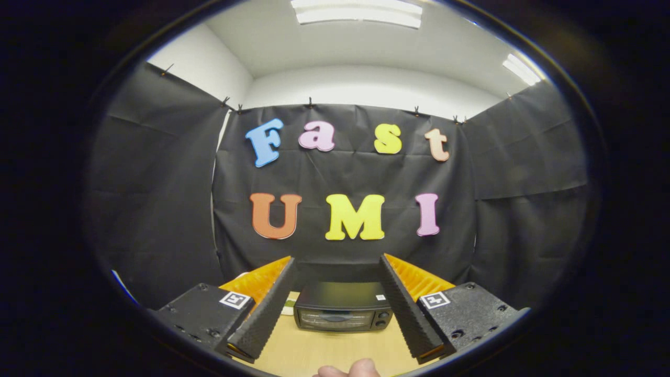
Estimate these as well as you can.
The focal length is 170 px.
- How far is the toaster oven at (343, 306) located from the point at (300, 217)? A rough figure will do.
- 60 centimetres
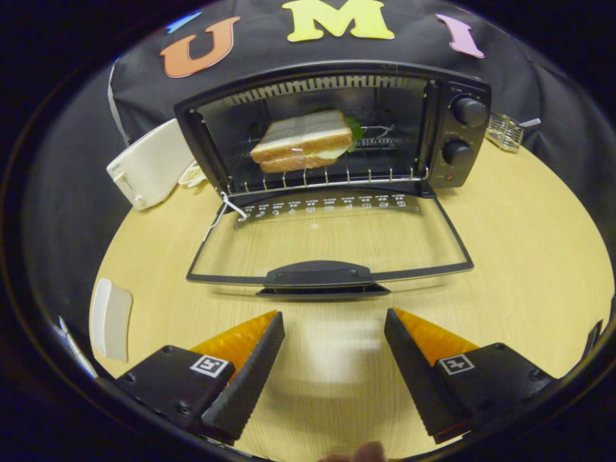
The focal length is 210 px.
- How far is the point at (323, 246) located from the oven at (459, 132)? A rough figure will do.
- 21 centimetres
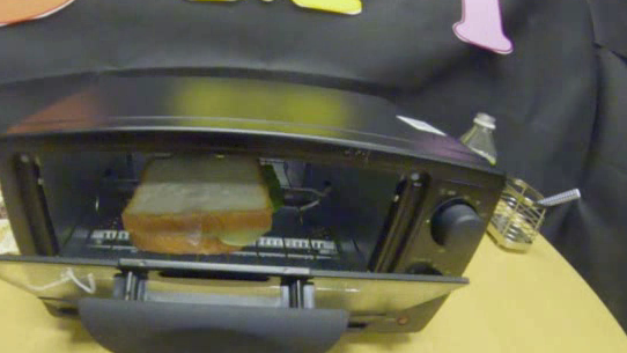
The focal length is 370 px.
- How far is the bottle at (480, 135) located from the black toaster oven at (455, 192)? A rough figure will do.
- 34 centimetres
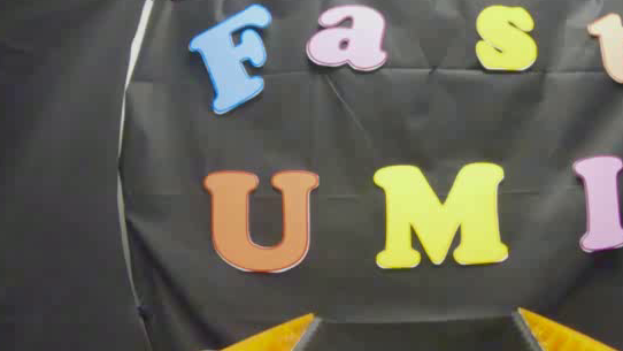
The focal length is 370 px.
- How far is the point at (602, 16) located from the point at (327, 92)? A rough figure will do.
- 98 centimetres
